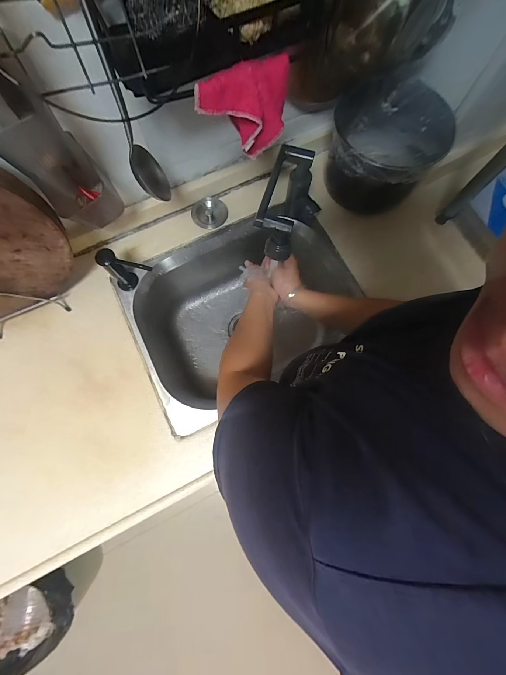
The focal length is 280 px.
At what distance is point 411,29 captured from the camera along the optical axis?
1.198ft

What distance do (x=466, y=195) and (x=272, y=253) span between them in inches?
18.29

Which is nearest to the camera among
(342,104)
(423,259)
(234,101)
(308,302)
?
(234,101)

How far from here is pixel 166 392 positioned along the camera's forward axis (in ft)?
1.911

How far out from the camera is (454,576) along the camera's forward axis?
0.092 metres

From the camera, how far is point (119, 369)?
0.590 metres

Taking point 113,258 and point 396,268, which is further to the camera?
point 396,268

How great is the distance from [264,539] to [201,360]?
2.123 feet

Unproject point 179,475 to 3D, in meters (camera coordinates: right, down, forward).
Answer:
(-0.142, 0.264, 0.536)

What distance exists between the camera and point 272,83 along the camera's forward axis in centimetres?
34.1

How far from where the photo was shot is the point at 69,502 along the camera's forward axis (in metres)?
0.535

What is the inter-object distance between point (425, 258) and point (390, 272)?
0.087m

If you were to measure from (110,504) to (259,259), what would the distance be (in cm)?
65.6

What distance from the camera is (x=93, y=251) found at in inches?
25.74

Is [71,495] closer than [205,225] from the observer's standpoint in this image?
Yes

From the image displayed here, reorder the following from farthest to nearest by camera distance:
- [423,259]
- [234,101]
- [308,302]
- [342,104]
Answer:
[423,259], [342,104], [308,302], [234,101]

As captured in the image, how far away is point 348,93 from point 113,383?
0.769 m

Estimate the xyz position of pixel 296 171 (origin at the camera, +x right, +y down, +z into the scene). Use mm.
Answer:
(90, -343, 580)

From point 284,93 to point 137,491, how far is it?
2.232 feet

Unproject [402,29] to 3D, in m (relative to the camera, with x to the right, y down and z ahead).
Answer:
(0.187, -0.385, 0.350)

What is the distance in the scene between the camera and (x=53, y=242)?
18.69 inches

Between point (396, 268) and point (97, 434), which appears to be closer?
point (97, 434)

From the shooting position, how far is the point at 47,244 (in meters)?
0.471
